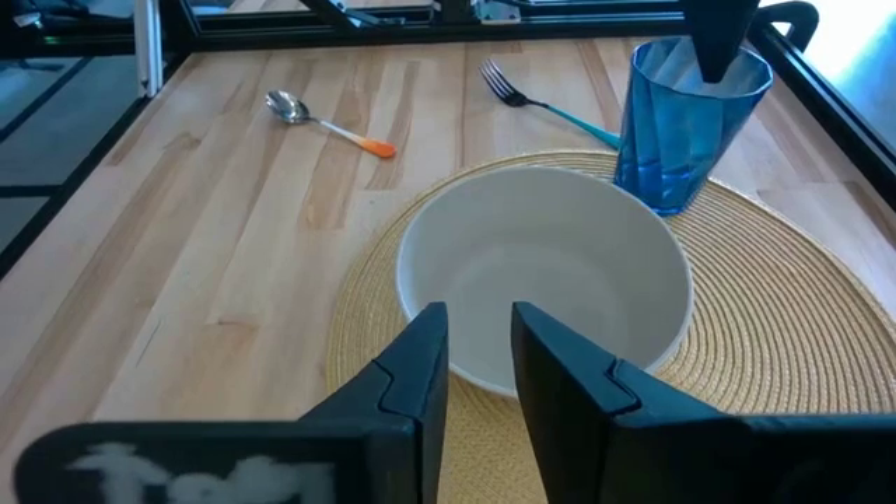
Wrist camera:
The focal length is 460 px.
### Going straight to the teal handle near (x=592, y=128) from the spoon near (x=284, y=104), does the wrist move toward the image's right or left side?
right

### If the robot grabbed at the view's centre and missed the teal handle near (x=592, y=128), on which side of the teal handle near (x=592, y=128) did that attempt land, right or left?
left

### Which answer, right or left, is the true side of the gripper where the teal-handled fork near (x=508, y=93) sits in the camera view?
right

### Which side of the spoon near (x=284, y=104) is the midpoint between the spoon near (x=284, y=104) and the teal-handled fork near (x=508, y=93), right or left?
right

